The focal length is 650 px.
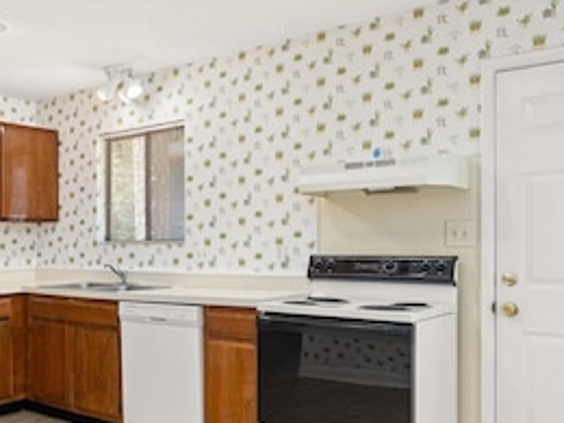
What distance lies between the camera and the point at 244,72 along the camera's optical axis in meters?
4.27

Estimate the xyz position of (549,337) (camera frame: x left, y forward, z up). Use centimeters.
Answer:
(-119, 333, -59)

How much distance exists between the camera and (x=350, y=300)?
3.61m

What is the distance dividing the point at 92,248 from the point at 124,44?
5.64 feet

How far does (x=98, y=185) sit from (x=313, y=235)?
6.25 ft

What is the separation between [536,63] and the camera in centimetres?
340

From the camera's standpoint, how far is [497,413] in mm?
3401

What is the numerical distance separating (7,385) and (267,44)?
287 centimetres

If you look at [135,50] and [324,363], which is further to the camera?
[135,50]

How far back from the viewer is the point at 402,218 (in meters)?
3.66

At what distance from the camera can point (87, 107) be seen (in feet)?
16.5

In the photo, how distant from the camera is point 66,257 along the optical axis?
5.10 m

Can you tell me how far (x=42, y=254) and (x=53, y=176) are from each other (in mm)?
698

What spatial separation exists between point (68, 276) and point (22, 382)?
1000mm

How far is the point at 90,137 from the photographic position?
16.4 feet

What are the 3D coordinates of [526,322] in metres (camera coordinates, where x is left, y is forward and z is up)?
(-1.10, 3.38, -0.53)

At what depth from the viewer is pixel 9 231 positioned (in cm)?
507

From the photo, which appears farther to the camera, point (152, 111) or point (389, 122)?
point (152, 111)

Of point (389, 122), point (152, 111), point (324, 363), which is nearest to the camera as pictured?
point (324, 363)

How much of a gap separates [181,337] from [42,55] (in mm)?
2003

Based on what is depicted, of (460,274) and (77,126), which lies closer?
(460,274)

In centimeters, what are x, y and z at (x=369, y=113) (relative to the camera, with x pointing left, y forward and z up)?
(-44, 380, 52)

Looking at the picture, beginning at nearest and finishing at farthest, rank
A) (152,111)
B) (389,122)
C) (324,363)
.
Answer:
(324,363)
(389,122)
(152,111)
